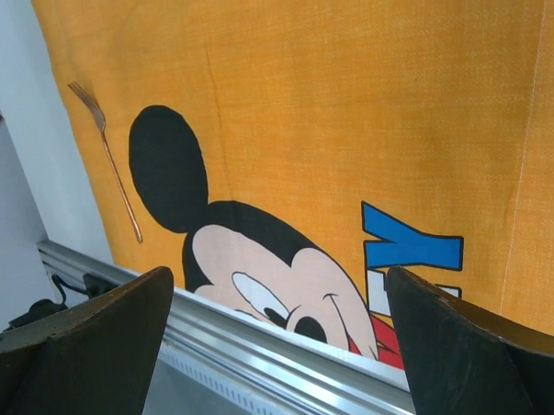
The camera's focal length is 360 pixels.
<question>hmm, the fork... left of my hand or right?</question>
<answer>left</answer>
<question>How far ahead of your fingertips is the fork, counting only the way the gripper faces, in cm? A rough figure will do. Say it as you would aloud.</question>
<answer>thirty-two centimetres</answer>
